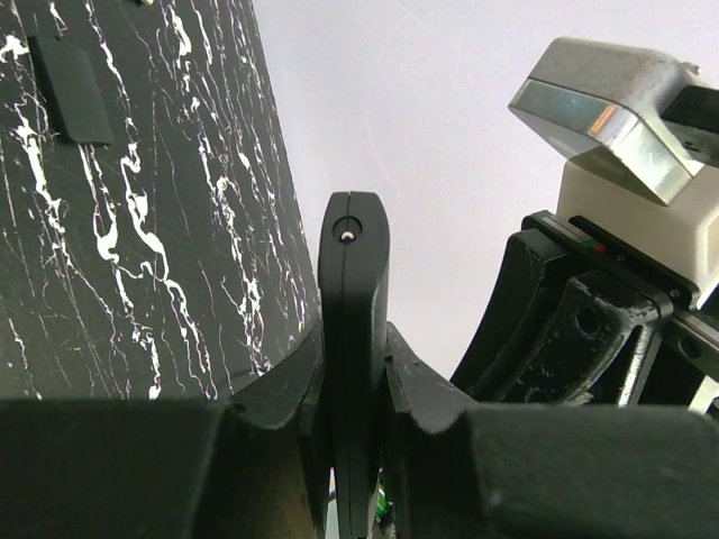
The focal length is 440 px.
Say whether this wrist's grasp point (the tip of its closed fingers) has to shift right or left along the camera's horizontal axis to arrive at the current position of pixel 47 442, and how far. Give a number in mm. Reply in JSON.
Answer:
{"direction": "left", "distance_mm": 21}

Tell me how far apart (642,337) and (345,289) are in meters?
0.094

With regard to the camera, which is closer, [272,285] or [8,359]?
[8,359]

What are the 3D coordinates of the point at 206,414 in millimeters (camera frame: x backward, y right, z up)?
(-37, -13, -12)

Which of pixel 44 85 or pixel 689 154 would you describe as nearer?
pixel 689 154

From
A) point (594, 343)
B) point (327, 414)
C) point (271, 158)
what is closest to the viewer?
point (327, 414)

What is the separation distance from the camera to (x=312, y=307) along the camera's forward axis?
0.688 m

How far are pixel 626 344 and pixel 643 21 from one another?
0.729m

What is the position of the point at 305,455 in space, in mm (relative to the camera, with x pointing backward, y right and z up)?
(-75, -10, -31)

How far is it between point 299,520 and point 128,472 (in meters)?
0.051

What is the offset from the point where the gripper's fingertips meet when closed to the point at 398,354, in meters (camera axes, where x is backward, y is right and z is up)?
(0.038, 0.011, -0.001)

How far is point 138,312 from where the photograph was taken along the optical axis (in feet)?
0.933

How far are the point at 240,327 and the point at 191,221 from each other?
0.116m

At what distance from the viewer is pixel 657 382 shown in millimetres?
139

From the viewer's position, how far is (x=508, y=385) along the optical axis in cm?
15.3

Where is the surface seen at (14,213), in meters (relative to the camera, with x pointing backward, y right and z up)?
(-0.208, -0.167, 0.029)

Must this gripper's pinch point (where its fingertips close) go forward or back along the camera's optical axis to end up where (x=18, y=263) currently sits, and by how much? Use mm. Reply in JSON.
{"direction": "forward", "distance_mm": 57}

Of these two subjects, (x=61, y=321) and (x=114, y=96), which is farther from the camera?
(x=114, y=96)

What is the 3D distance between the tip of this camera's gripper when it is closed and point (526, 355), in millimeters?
59

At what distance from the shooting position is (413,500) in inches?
2.39

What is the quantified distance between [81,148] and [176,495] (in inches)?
11.30

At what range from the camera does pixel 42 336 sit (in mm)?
212

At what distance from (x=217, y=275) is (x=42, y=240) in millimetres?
180

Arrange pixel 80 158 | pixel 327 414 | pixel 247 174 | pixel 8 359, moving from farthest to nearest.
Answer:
pixel 247 174, pixel 80 158, pixel 8 359, pixel 327 414

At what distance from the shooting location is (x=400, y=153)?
2.366 ft

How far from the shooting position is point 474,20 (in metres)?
0.663

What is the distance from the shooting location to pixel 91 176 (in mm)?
262
